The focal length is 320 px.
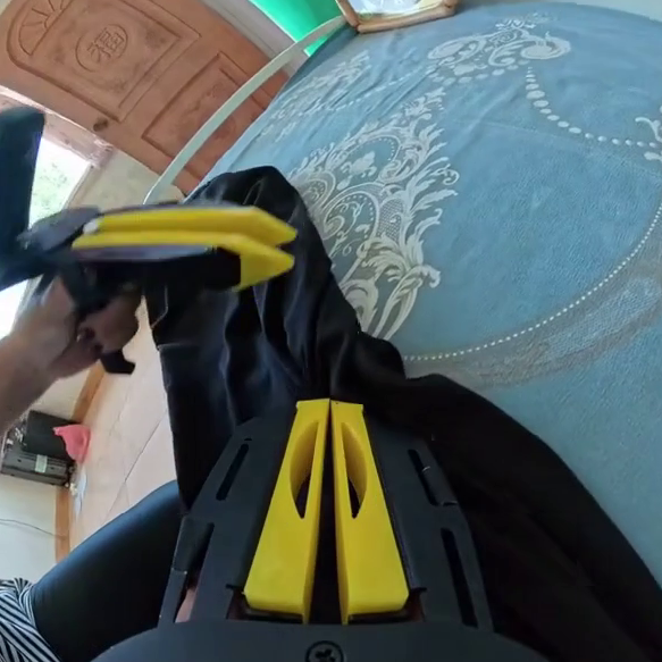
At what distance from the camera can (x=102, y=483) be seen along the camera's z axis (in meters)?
1.620

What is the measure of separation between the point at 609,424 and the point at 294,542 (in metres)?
0.134

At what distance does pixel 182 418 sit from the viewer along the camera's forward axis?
235 mm

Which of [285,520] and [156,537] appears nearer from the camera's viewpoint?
[285,520]

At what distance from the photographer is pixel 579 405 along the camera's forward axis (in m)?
0.113

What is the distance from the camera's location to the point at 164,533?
0.220 meters

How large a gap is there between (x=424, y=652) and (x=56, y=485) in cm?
355.8

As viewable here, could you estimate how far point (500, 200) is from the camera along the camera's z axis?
0.633 feet

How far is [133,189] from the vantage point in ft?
6.522

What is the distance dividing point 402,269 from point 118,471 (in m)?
2.010

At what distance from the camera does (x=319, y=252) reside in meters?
0.233

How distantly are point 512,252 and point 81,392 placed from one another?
3.180 meters

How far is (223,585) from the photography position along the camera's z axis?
48 mm

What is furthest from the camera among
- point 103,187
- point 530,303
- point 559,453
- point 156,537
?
point 103,187

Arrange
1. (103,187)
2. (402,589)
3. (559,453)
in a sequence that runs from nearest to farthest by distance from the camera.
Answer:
(402,589)
(559,453)
(103,187)

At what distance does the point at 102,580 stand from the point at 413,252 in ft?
1.260

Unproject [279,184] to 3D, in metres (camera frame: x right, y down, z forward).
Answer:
(-0.052, -0.160, 0.333)

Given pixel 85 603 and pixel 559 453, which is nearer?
pixel 559 453

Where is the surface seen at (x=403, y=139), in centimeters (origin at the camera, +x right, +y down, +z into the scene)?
(7.1, -19.4, 29.4)

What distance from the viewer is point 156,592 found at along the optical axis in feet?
0.608

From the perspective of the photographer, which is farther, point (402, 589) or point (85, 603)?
point (85, 603)

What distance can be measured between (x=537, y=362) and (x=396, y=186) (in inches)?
7.48

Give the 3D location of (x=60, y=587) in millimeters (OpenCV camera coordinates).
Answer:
(-286, 239, 178)
